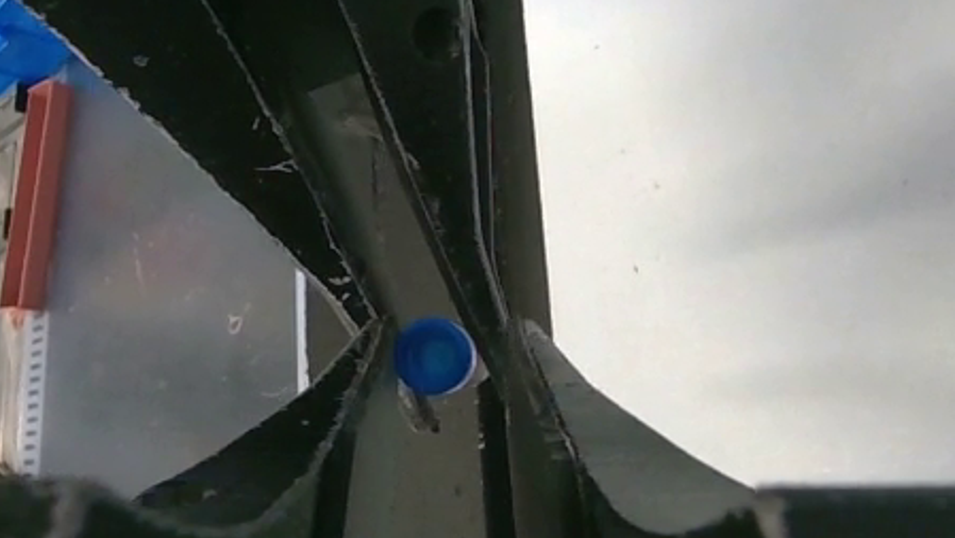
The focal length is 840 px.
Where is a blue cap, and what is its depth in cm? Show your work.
Position in the image: (437, 356)
Edges: (434, 317), (434, 394)
Size in the image = 394 - 317 = 77 px
True size ≈ 1.3 cm
Depth = focal length × true size / size in the image = 840 × 1.3 / 77 = 14.2 cm
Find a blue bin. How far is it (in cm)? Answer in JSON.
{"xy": [7, 52], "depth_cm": 72.0}
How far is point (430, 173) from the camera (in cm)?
14.3
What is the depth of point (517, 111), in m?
0.40
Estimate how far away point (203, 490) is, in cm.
7.5
